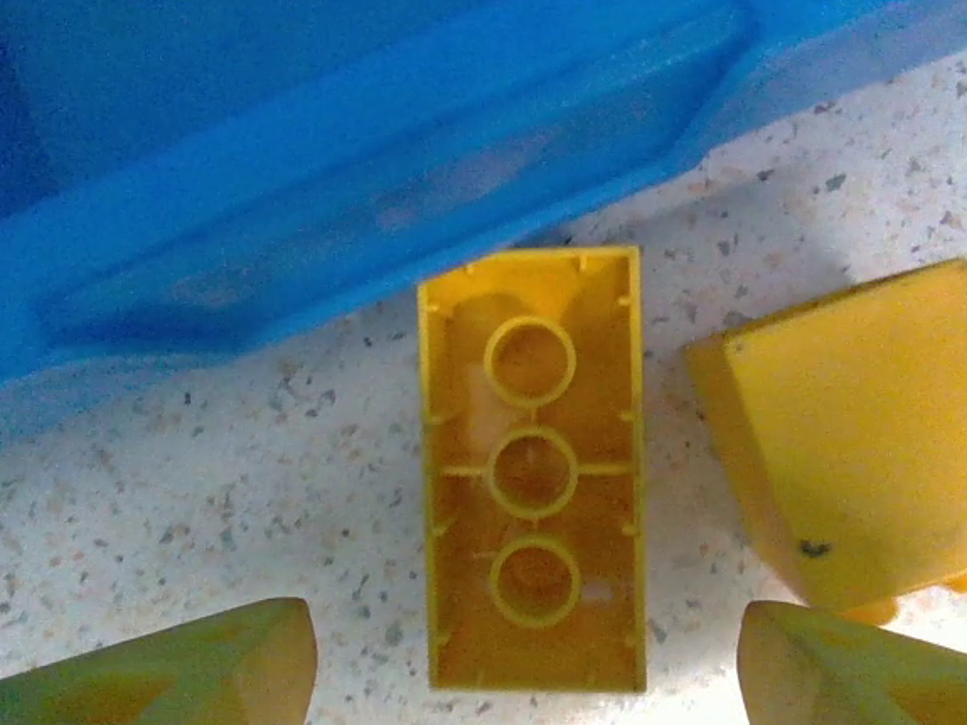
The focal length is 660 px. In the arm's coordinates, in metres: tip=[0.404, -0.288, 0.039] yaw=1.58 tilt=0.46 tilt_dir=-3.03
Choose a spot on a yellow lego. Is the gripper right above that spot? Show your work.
Yellow lego: at (531, 498)
Spot straight below the gripper: (524, 625)
Gap right in the picture: about 0.001 m
Gap up in the picture: about 0.019 m
Picture right, in the arm's axes = (cos(yaw), sin(yaw)) = (cos(1.58), sin(1.58)) = (-0.009, 1.000)
Picture up, in the arm's axes = (-sin(yaw), cos(yaw)) = (-1.000, -0.009)
Move = gap right * picture right + gap up * picture up = 0.001 * (-0.009, 1.000) + 0.019 * (-1.000, -0.009) = (-0.019, 0.001) m
Target = tip + move = (0.404, -0.288) + (-0.019, 0.001) = (0.385, -0.287) m
Distance to move = sqrt((-0.019)^2 + 0.001^2) = 0.019 m
Lined up (within 0.02 m)? 0.019 < 0.02, so yes
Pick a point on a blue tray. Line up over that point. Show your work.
Blue tray: at (312, 194)
Spot straight below the gripper: (524, 625)
Gap right in the picture: about -0.018 m
Gap up in the picture: about 0.053 m
Picture right, in the arm's axes = (cos(yaw), sin(yaw)) = (cos(1.58), sin(1.58)) = (-0.009, 1.000)
Picture up, in the arm's axes = (-sin(yaw), cos(yaw)) = (-1.000, -0.009)
Move = gap right * picture right + gap up * picture up = -0.018 * (-0.009, 1.000) + 0.053 * (-1.000, -0.009) = (-0.053, -0.018) m
Target = tip + move = (0.404, -0.288) + (-0.053, -0.018) = (0.351, -0.306) m
Distance to move = sqrt((-0.053)^2 + (-0.018)^2) = 0.056 m
Already lined up (within 0.02 m)? 0.056 >= 0.02, so no
